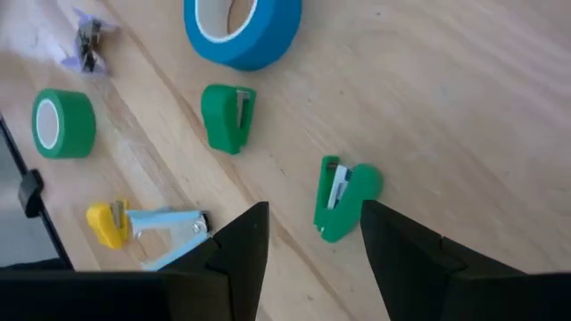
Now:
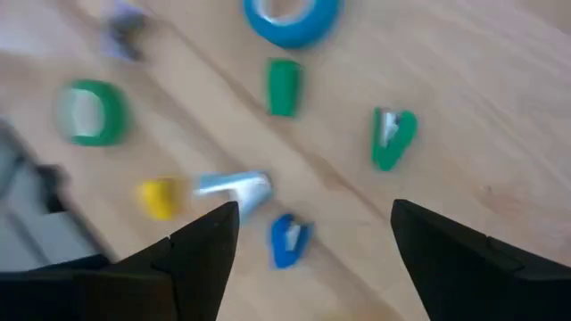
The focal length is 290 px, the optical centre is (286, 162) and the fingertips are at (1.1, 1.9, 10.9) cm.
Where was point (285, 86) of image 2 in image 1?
[223, 117]
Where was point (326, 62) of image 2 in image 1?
[280, 91]
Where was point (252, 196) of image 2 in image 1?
[187, 240]
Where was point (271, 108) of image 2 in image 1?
[210, 141]
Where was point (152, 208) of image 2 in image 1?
[102, 233]
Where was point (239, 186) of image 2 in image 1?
[175, 227]
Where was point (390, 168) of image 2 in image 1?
[337, 240]
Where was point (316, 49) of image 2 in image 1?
[269, 73]
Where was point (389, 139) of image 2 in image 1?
[337, 199]
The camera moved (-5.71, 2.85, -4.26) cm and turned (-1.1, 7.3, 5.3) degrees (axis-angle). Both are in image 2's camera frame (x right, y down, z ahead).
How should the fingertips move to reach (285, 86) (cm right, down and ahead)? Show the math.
In image 1: (223, 117)
Lens distortion: small
Corrected for the turn = (223, 117) rotated by (1.1, -7.3, -5.3) degrees = (178, 117)
Shift in x = 178 - 285 = -107 px
Pixels from centre = 178 - 286 = -108 px
Depth = (focal length × move right - pixels from centre × move ahead) / shift = (290 × (-5.71) - (-108) × (-4.26)) / (-107) = (-1655.9 - 460.08) / (-107) = -2115.98 / (-107) = 19.8 cm
Right of the camera = (x - centre x) × depth / focal length = (285 - 286) × 19.8 / 290 = -0.1 cm
Down from the camera = (y - centre y) × depth / focal length = (86 - 162) × 19.8 / 290 = -5.2 cm
From the fingertips = (right, down, depth) - fingertips = (-0.1, -5.2, 19.8) - (1.1, 1.9, 10.9) = (-1.2, -7.1, 8.9) cm
Would closing now pinch that exact spot? no
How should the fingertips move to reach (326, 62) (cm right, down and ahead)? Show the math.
In image 1: (280, 91)
Lens distortion: small
Corrected for the turn = (280, 91) rotated by (1.1, -7.3, -5.3) degrees = (236, 87)
Shift in x = 236 - 326 = -90 px
Pixels from centre = 236 - 286 = -50 px
Depth = (focal length × move right - pixels from centre × move ahead) / shift = (290 × (-5.71) - (-50) × (-4.26)) / (-90) = (-1655.9 - 213) / (-90) = -1868.9 / (-90) = 20.8 cm
Right of the camera = (x - centre x) × depth / focal length = (326 - 286) × 20.8 / 290 = 2.9 cm
Down from the camera = (y - centre y) × depth / focal length = (62 - 162) × 20.8 / 290 = -7.2 cm
From the fingertips = (right, down, depth) - fingertips = (2.9, -7.2, 20.8) - (1.1, 1.9, 10.9) = (1.8, -9.1, 9.9) cm
Would closing now pinch that exact spot? no
